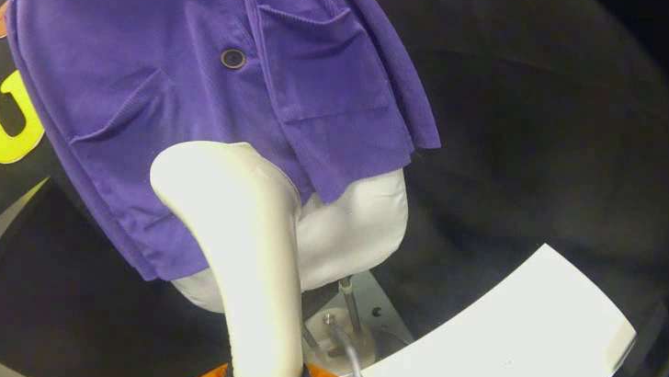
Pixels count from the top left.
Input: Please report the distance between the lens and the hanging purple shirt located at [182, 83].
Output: 9.5 in
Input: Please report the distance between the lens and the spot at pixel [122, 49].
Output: 8.2 in
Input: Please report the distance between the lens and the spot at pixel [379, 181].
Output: 12.8 in
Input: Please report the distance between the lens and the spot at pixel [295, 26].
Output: 9.1 in
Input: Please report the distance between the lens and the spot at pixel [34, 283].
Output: 7.2 in
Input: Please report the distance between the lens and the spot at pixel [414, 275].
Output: 41.4 in
